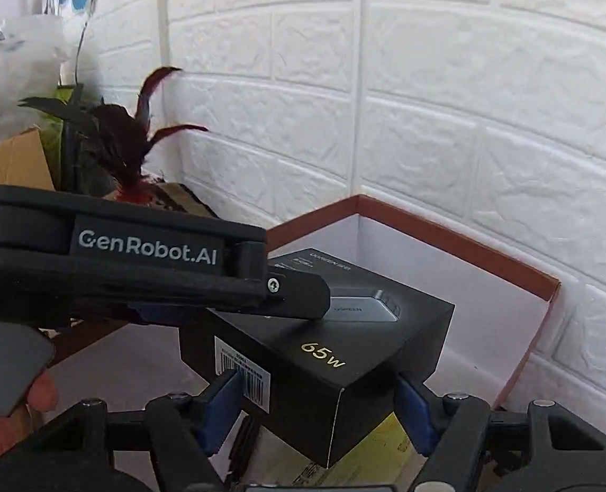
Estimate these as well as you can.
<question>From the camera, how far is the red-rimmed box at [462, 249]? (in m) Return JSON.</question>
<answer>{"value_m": 0.275}</answer>
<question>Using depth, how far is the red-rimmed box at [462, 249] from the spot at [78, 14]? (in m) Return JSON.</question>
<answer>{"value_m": 0.975}</answer>
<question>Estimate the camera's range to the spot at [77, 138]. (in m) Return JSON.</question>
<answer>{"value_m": 0.718}</answer>
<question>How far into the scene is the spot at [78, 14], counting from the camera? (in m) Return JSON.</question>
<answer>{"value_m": 0.718}</answer>
